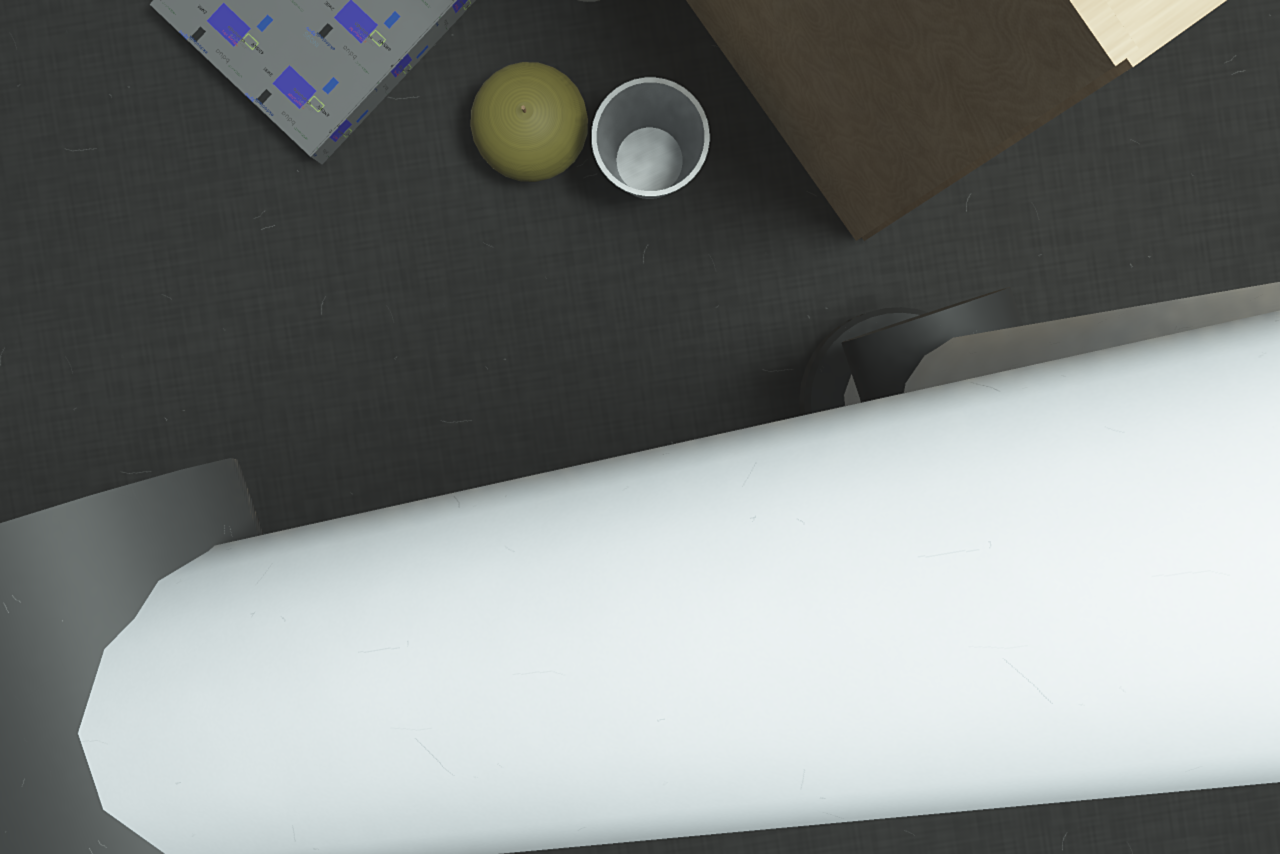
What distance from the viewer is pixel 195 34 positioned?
2.846ft

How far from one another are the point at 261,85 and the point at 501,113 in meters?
0.173

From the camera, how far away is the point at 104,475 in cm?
90.9

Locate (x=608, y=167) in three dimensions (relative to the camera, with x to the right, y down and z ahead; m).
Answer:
(-0.020, -0.169, 0.834)

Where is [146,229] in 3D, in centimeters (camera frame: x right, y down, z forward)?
(-34.7, -13.9, 90.4)

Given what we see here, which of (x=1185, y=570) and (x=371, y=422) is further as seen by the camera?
(x=371, y=422)

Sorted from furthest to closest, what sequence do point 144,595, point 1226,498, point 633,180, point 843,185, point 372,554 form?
point 633,180
point 843,185
point 144,595
point 372,554
point 1226,498

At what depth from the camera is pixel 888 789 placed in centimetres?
21.3

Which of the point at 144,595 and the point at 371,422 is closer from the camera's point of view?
the point at 144,595

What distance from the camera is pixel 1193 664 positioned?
0.609ft

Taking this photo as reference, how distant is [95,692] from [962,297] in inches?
29.01

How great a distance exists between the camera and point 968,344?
0.610 m

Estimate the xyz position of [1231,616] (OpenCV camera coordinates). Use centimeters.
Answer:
(8.4, 2.7, 18.3)

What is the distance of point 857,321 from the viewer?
872mm

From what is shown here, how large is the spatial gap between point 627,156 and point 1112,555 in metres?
0.743

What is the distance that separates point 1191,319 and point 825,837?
25.16 inches

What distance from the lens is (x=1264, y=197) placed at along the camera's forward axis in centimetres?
90.2

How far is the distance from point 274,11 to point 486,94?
0.531 ft

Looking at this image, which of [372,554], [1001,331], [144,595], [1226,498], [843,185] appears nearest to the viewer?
[1226,498]

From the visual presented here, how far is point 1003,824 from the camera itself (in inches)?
36.09

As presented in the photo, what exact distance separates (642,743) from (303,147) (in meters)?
0.731

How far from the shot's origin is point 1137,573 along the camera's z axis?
187 millimetres
